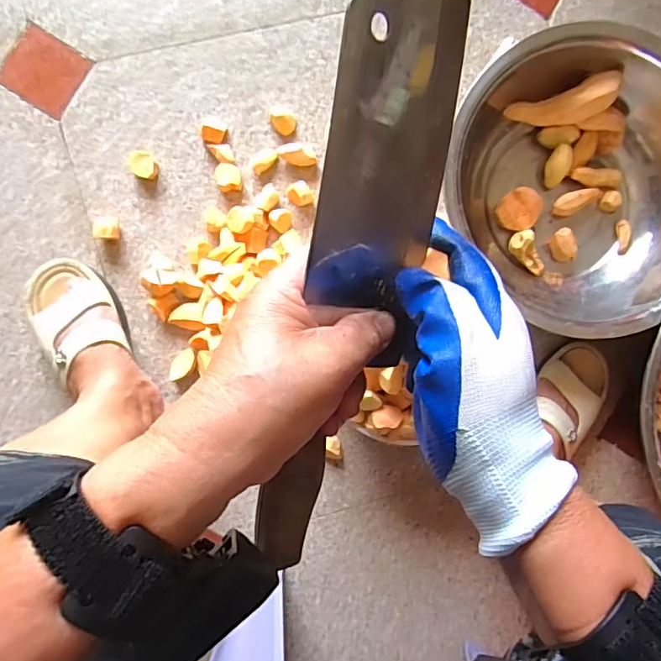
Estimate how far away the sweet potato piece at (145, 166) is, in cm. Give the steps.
Opposite edges: (127, 166), (159, 166)
Physical size ~ 3.8 cm
Apparent size = 159 - 127 = 32 px
Focal length ~ 530 px
Distance from the camera = focal length * physical size / apparent size = 530 * 3.8 / 32 = 62.9 cm
